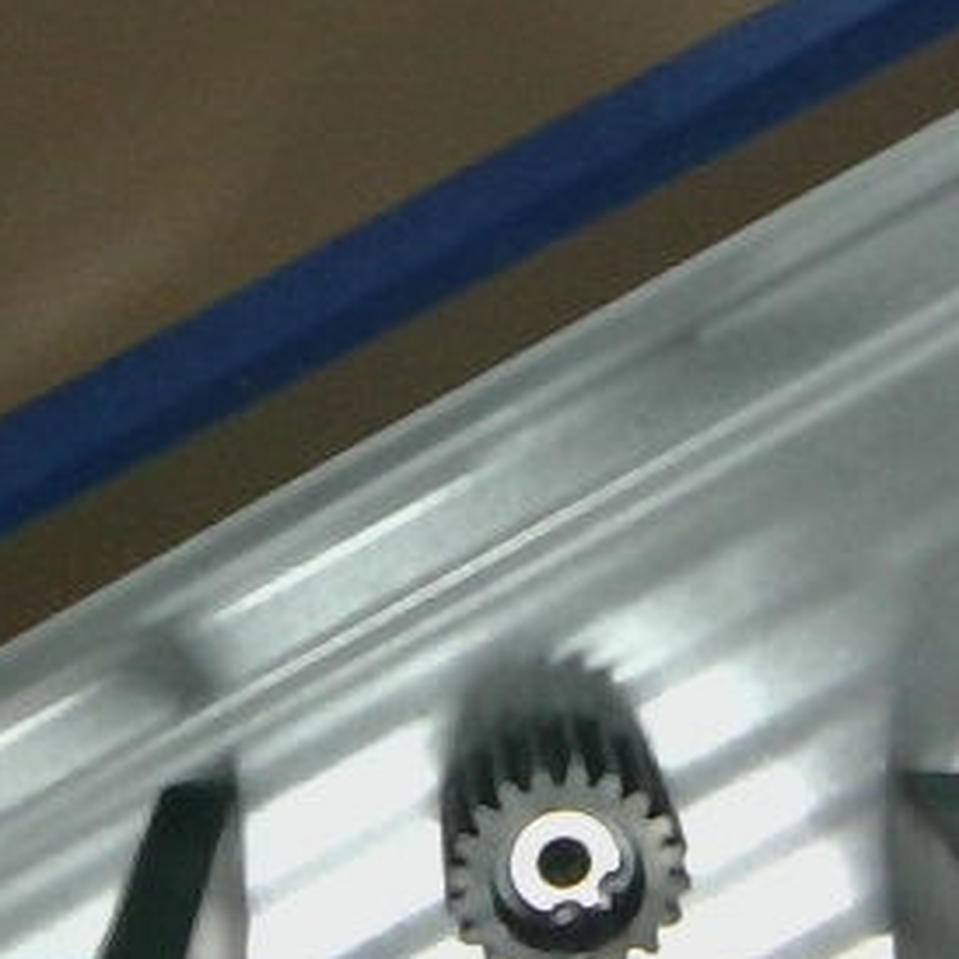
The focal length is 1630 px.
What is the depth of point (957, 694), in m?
0.15
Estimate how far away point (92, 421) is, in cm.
15.2
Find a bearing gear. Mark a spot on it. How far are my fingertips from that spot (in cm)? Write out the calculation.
Where the fingertips would meet: at (564, 859), depth ≈ 16.0 cm
Bearing gear: at (565, 848), depth ≈ 14.6 cm
Forward = object depth − fingertip depth = 14.6 − 16.0 = -1.4 cm
Right of the fingertips ≈ -0.1 cm
Down from the fingertips ≈ -0.6 cm
Distance = √(forward² + right² + down²) = √((-1.4)² + (-0.1)² + (-0.6)²) = 1.5 cm
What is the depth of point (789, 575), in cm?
15.2
